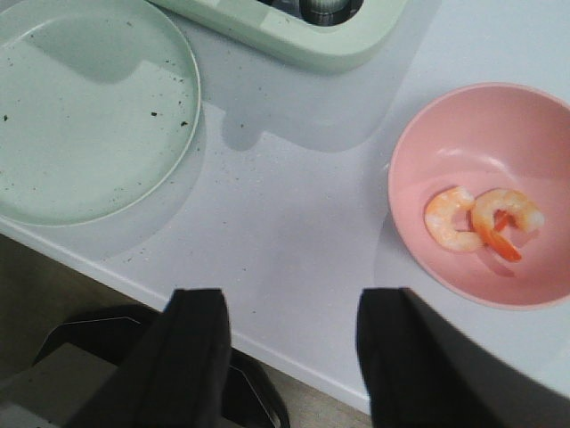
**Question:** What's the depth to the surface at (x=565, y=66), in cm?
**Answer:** 33.7cm.

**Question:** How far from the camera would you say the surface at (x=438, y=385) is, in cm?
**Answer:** 8.0cm.

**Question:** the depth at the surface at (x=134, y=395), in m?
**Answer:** 0.076m.

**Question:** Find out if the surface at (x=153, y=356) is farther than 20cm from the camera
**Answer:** No.

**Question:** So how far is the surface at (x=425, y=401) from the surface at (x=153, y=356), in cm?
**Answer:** 5.1cm.

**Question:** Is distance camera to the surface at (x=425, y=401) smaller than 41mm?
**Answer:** No.

